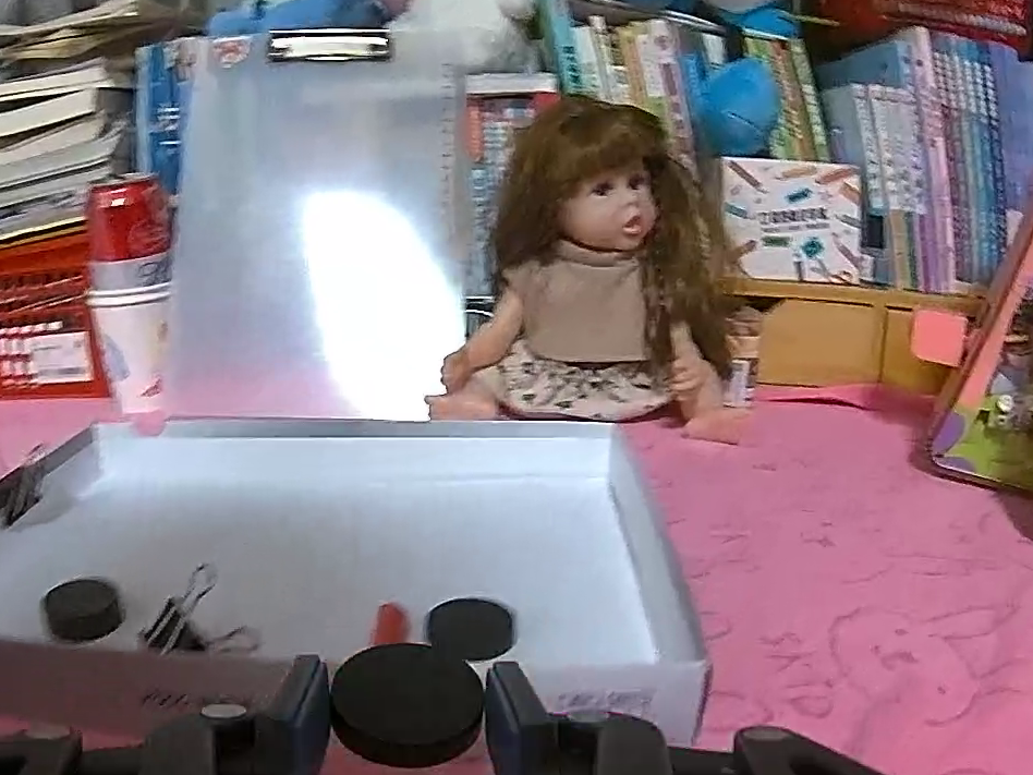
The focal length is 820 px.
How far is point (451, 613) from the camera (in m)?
0.30
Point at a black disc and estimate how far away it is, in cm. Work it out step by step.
Position in the image: (477, 631)
Opposite edges: (425, 630), (514, 630)
Span in the image = 514 − 425 = 89 px
Actual span ≈ 3.2 cm
Distance from the camera = focal length × actual span ÷ span in the image = 820 × 3.2 ÷ 89 = 29.5 cm
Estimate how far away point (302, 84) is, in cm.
58.6
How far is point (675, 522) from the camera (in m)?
0.39
